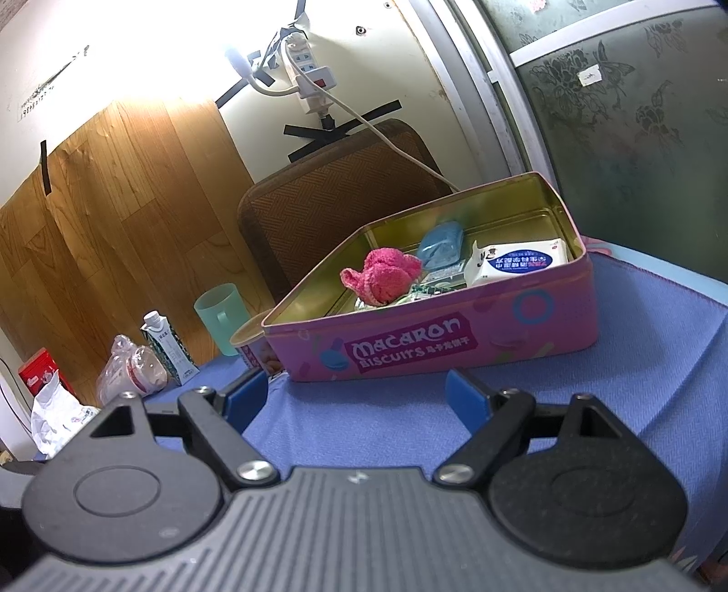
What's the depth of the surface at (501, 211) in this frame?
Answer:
0.447 meters
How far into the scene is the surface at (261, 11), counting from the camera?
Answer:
0.462 meters
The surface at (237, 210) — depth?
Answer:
0.553 meters
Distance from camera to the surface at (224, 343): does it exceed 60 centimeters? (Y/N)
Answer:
N
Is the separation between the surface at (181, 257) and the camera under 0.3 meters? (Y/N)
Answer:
N
